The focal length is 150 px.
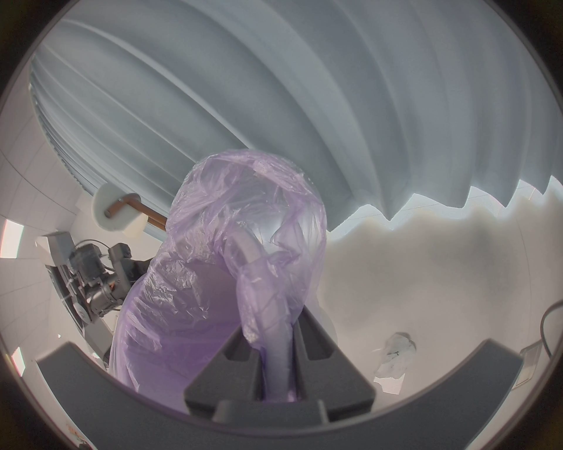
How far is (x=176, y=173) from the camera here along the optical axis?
19.32 inches

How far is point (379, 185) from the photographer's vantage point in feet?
1.050

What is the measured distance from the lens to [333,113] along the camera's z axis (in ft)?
0.818

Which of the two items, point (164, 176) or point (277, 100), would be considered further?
point (164, 176)

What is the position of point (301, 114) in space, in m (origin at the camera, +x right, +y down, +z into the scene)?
(0.048, -0.252, 0.297)

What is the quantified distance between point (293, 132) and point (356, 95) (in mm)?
168

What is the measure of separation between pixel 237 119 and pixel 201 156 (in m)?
0.193

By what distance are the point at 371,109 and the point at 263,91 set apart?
0.216 metres

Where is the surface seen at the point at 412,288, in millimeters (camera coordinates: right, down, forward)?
(353, 169, 308)

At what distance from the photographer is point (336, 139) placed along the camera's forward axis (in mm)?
325

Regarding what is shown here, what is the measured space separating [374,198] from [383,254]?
18.1 centimetres

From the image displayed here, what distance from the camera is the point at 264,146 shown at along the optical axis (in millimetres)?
322

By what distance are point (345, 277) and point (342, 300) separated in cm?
7.5

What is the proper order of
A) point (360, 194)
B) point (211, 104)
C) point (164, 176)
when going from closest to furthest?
1. point (211, 104)
2. point (360, 194)
3. point (164, 176)

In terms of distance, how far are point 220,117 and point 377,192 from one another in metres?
0.431

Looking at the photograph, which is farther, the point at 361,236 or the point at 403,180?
the point at 361,236

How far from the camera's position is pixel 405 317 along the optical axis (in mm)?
284

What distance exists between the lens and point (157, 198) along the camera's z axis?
0.719 meters

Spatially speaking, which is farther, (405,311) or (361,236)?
(361,236)

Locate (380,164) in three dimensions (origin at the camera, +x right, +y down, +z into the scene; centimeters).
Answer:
(21.0, -12.9, 27.0)

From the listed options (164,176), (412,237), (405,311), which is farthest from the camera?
(164,176)

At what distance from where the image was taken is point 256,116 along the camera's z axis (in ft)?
0.925

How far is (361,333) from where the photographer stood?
339mm
